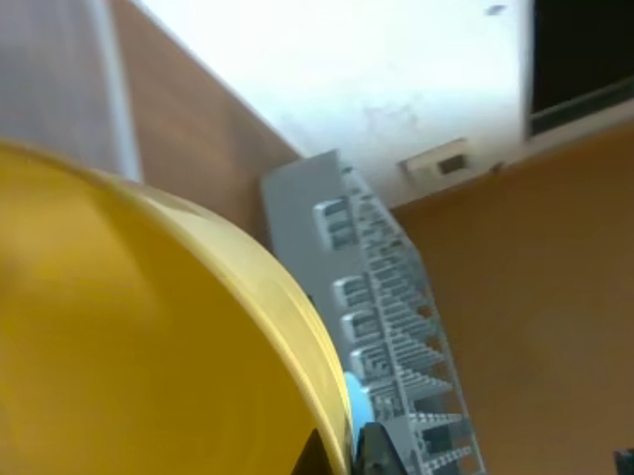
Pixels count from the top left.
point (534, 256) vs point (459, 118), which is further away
point (534, 256)

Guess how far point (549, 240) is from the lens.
1107 mm

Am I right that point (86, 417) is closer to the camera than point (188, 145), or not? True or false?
true

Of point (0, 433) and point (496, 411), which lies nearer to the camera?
point (0, 433)

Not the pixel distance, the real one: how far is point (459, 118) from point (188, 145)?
540 mm

